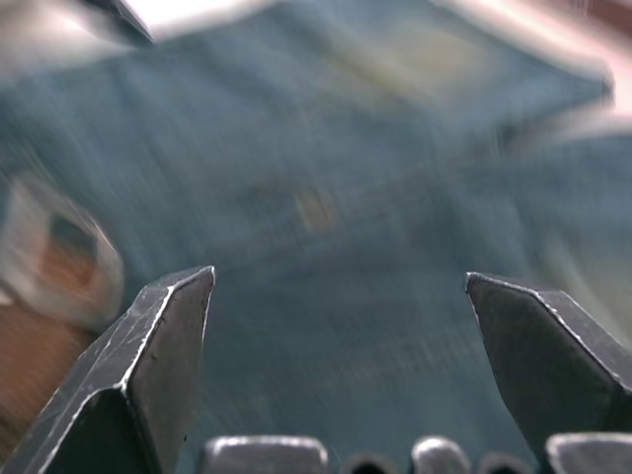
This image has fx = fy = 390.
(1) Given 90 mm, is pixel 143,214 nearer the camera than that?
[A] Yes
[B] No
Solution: B
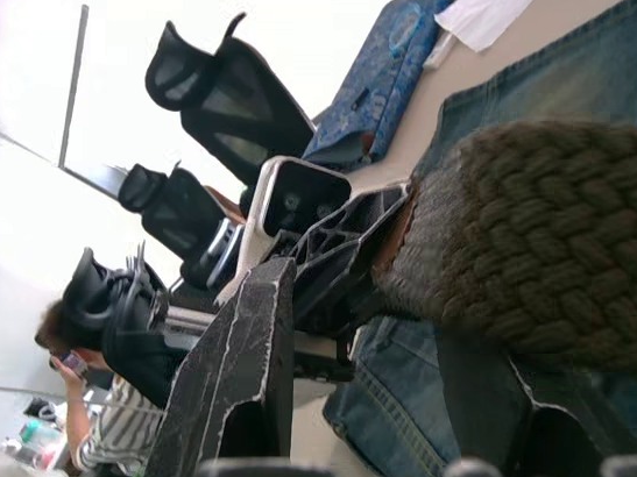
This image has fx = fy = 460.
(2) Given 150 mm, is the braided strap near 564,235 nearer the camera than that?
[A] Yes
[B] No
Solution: A
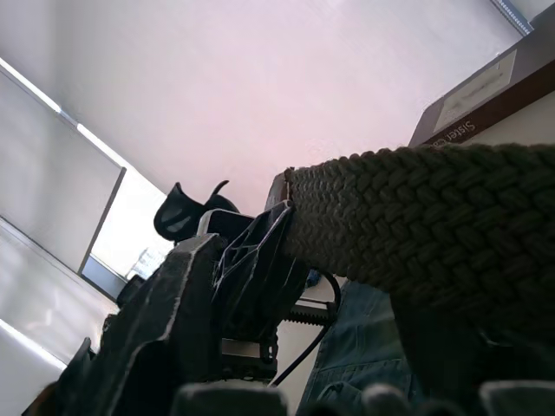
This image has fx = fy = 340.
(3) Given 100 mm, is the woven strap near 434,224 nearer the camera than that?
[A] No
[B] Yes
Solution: B
